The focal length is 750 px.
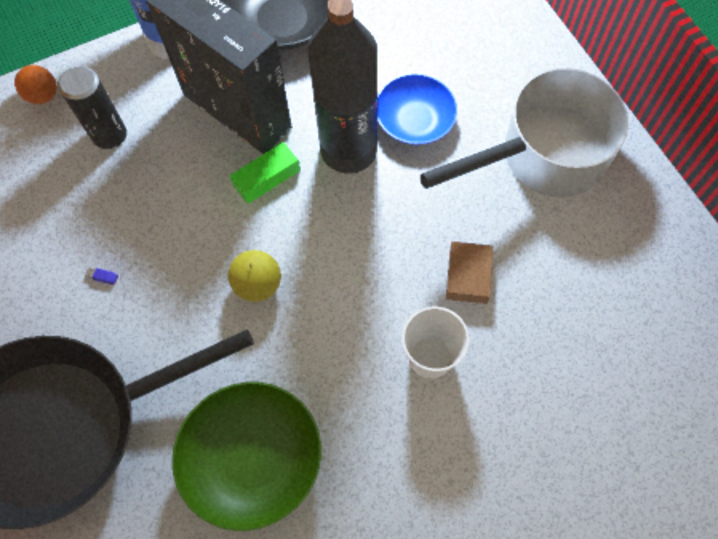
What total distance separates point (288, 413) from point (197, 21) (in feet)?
1.709

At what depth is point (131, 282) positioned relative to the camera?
42.57 inches

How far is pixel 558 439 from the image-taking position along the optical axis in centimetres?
98.3

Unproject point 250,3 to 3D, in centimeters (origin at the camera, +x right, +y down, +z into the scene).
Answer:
(-17.5, -43.4, 125.6)

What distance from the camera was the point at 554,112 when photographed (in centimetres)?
117.5

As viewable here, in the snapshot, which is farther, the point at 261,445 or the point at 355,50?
the point at 261,445

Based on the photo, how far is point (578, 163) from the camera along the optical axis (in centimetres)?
113.9

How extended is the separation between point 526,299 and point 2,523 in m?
0.726

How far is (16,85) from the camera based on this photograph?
115.3 cm

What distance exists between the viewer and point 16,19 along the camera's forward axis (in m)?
2.320

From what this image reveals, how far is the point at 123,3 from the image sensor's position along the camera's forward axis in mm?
2340

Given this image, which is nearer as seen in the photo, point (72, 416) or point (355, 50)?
point (355, 50)

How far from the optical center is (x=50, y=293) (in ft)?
3.534

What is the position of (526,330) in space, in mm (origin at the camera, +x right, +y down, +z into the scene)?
(240, 87, 1042)

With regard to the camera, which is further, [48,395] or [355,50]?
[48,395]

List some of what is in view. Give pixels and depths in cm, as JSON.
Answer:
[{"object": "box", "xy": [223, 61], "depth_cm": 98.6}, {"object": "pan", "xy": [40, 427], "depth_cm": 100.2}, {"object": "can", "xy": [91, 107], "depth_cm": 106.5}]

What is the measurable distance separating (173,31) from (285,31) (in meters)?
0.259

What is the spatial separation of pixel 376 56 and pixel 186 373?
0.467 metres
